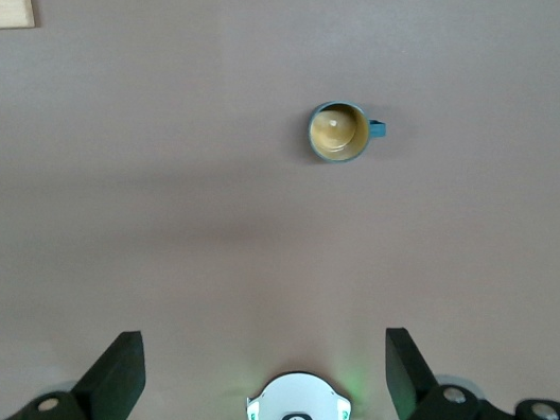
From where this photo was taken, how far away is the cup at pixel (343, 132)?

629 millimeters

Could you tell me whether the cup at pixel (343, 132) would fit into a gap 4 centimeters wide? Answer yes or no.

No

